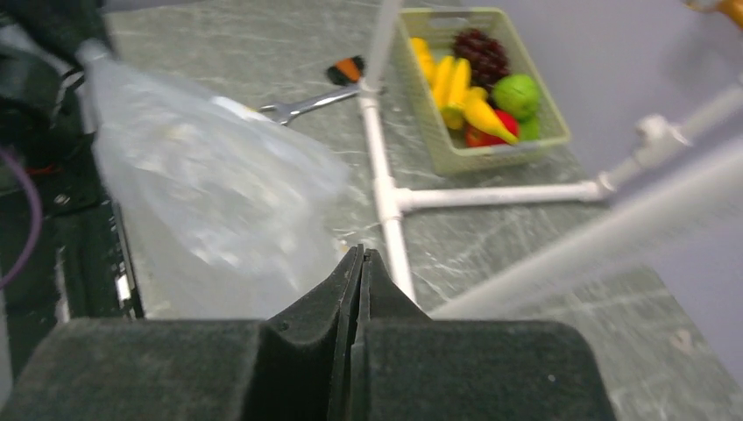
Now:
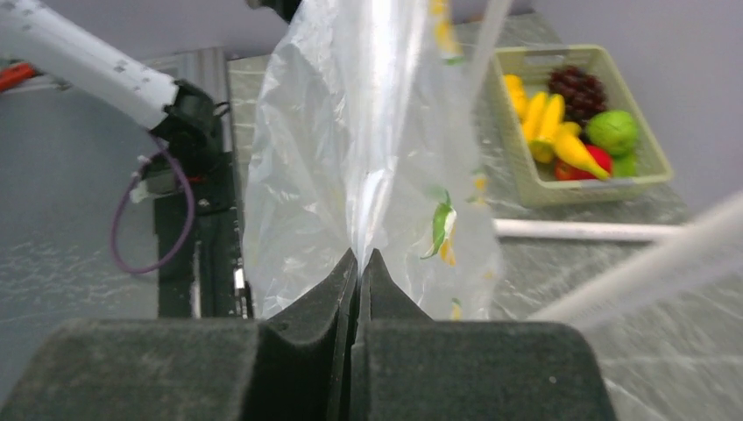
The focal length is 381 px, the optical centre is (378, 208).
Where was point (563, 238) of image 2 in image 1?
[478, 204]
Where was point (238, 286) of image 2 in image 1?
[123, 297]
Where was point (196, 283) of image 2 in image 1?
[63, 301]
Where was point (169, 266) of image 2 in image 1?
[19, 284]
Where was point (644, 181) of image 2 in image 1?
[546, 144]
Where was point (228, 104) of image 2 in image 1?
[83, 72]
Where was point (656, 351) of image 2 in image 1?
[564, 302]
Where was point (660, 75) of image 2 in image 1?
[554, 40]
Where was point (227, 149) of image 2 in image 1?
[89, 130]
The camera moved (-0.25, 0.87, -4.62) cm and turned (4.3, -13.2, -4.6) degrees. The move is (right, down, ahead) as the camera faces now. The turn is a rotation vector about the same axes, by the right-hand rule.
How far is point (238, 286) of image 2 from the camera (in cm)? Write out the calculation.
Match in image 1: (123, 297)
Lens distortion: small
With the camera's turn undone = (123, 297) rotated by (-4.3, 13.2, 4.6) degrees = (225, 300)
Parallax in y = 300 - 286 = 14 px
Pixels from centre = 300 - 208 = 92 px
Depth = (focal length * move down - pixels from centre * move ahead) / parallax = (381 * 0.87 - 92 * (-4.62)) / 14 = (331.47 - (-425.04)) / 14 = 756.51 / 14 = 54.0 cm
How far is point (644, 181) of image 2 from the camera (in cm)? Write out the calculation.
Match in image 1: (546, 144)
Lens distortion: small
With the camera's turn undone = (546, 144) rotated by (-4.3, 13.2, 4.6) degrees = (667, 185)
Parallax in x = 667 - 644 = 23 px
Pixels from centre = 667 - 378 = 289 px
Depth = (focal length * move right - pixels from centre * move ahead) / parallax = (381 * (-0.25) - 289 * (-4.62)) / 23 = (-95.25 - (-1335.18)) / 23 = 1239.93 / 23 = 53.9 cm
